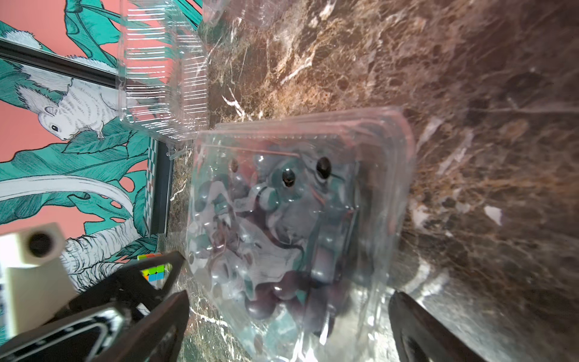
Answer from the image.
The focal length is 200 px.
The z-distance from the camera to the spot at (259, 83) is 9 inches.
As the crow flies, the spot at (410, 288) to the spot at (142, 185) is 30 inches.
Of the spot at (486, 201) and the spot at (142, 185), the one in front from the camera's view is the spot at (486, 201).
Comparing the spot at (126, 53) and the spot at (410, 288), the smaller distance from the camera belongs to the spot at (410, 288).
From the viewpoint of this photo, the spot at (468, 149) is 4 inches away.
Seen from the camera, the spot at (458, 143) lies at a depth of 4 inches.
